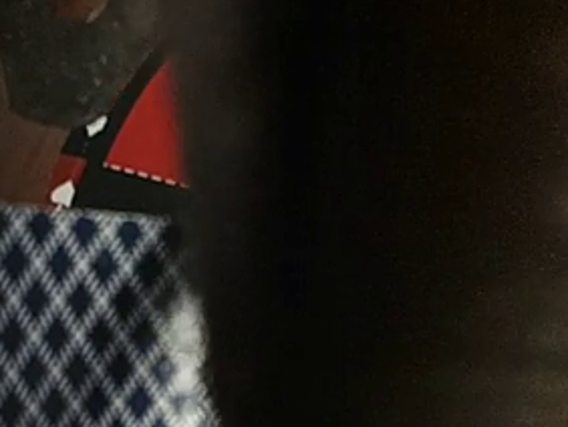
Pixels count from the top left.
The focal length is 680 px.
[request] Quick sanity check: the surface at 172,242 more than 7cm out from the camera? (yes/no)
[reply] no
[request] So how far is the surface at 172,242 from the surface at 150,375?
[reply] 1.1cm
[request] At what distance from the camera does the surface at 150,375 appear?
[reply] About 5.1cm from the camera.
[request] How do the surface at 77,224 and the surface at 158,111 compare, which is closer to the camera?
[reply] That's the surface at 77,224.
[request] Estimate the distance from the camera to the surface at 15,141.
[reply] 34.7cm, roughly.
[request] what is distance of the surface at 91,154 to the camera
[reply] Roughly 33.3cm from the viewpoint.
